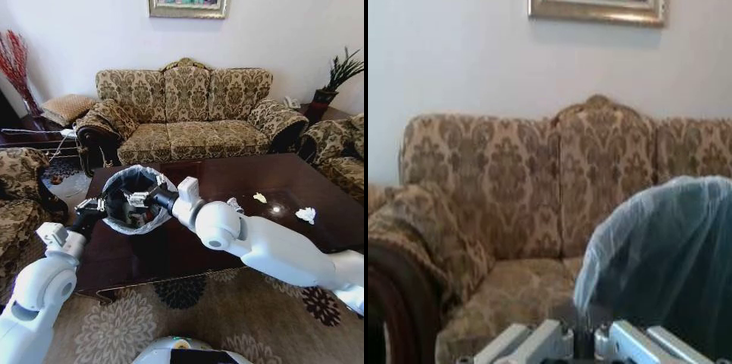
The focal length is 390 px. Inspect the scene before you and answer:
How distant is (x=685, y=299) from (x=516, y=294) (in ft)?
3.868

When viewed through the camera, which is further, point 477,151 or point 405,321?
point 477,151

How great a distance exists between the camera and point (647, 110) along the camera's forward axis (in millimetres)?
2294

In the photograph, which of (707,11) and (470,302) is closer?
(470,302)

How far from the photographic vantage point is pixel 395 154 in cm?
205.5

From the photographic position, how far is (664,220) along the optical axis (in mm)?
269

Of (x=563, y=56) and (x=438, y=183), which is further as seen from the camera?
(x=563, y=56)

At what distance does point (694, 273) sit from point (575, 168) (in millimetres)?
1667

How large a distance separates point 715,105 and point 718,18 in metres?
0.395

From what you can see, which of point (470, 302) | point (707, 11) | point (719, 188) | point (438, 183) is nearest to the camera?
point (719, 188)

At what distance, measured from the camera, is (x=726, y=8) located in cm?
233.9

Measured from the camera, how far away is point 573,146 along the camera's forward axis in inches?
76.92

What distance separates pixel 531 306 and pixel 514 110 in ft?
3.408

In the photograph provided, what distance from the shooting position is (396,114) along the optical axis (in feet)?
6.737

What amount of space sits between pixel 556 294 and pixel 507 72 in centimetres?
107.7

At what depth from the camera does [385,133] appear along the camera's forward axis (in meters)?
2.050

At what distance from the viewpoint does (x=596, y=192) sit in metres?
1.938

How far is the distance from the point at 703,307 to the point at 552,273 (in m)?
1.402

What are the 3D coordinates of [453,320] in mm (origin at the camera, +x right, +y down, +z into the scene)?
(-325, 346, 1292)

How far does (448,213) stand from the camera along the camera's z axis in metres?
1.467

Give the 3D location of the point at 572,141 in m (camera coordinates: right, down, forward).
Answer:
(0.109, -0.153, 1.958)

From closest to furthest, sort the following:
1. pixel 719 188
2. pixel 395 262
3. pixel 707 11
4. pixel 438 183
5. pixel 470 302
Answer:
pixel 719 188
pixel 395 262
pixel 470 302
pixel 438 183
pixel 707 11

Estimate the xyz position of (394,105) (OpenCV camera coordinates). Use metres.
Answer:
(-0.818, -0.304, 2.050)
